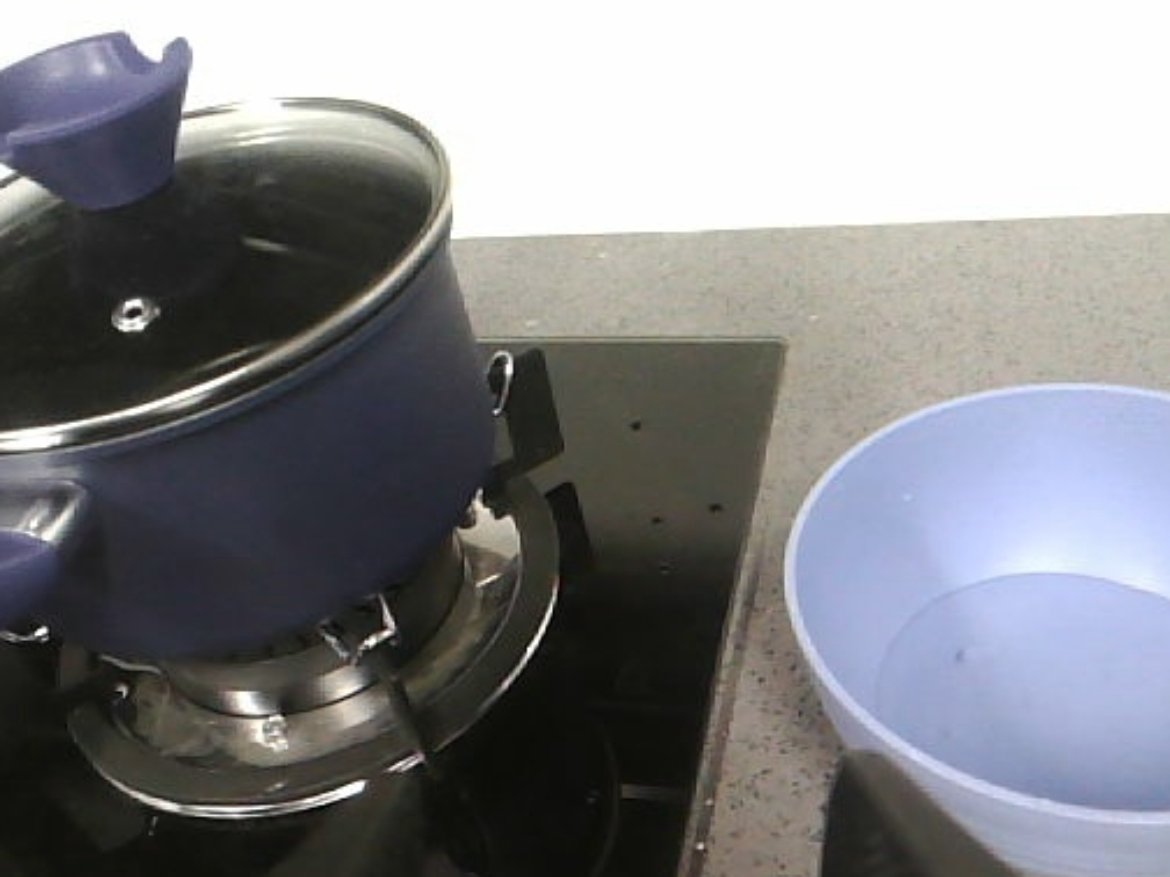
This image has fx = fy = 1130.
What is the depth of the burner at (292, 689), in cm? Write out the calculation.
True size: about 15.8 cm
Endpoints: (95, 765), (555, 589)
Size in pixels = sqrt((555 - 95)^2 + (765 - 589)^2) = 493 px
Distance = focal length * true size / size in pixels = 1130 * 15.8 / 493 = 36.2 cm
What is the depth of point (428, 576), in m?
0.38
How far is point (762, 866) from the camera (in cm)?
31.7
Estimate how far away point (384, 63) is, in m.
0.57
